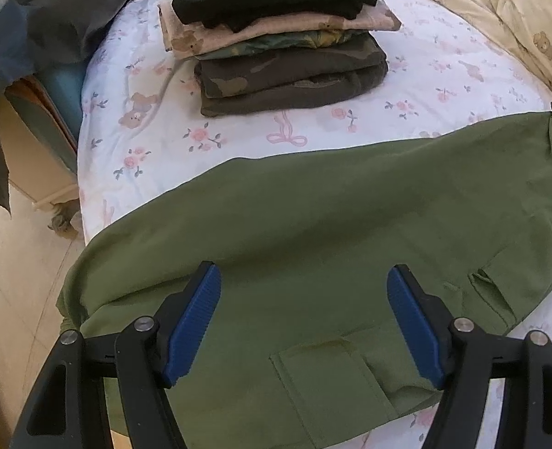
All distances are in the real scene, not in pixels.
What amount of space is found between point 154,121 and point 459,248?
404mm

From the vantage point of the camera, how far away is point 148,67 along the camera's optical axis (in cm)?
36.1

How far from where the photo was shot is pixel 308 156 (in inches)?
11.98

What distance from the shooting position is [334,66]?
13.39 inches

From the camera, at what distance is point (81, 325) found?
22.2 centimetres

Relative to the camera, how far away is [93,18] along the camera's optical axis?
305 mm

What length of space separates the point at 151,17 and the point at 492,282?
763 mm

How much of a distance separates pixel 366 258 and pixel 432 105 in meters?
0.28

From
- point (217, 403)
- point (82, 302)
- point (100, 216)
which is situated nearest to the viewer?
point (217, 403)

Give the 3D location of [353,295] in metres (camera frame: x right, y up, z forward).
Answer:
(0.071, -0.068, 0.256)

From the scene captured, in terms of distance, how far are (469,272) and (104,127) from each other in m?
0.48

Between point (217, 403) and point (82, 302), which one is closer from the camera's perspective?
point (217, 403)

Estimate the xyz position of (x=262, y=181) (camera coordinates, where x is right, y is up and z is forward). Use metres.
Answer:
(-0.014, 0.045, 0.290)

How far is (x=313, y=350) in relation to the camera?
0.23 meters

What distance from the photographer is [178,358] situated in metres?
0.07

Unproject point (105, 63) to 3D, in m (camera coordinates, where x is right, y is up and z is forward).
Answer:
(-0.285, 0.247, 0.344)

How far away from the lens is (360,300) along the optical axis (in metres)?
0.26

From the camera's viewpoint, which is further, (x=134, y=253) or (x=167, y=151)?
(x=167, y=151)

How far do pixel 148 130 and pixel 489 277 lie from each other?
1.498 ft

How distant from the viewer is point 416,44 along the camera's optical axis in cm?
41.9

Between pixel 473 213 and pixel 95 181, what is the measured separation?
0.46m

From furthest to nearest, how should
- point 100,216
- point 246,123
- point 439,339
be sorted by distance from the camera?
point 246,123 → point 100,216 → point 439,339

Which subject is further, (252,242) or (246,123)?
(246,123)
